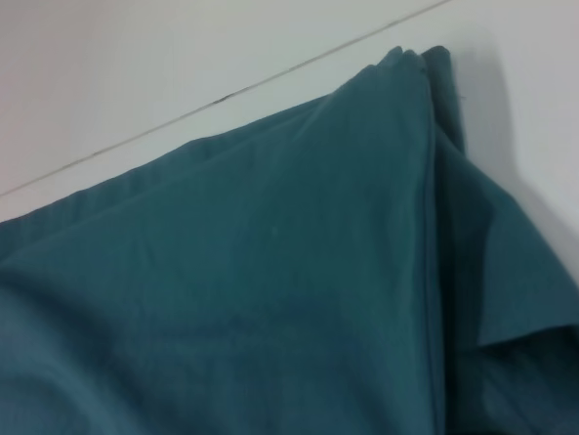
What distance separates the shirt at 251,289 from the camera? About 28.6 centimetres.
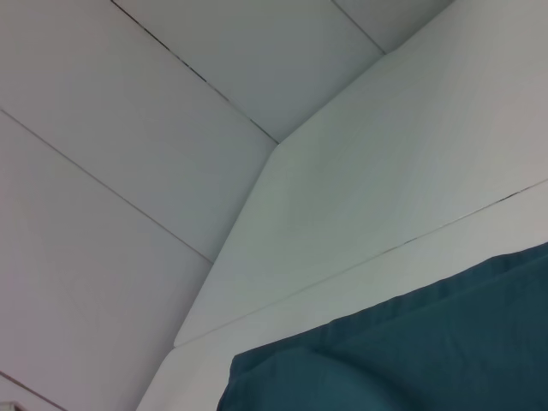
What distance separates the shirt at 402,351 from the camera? About 42.9 centimetres.
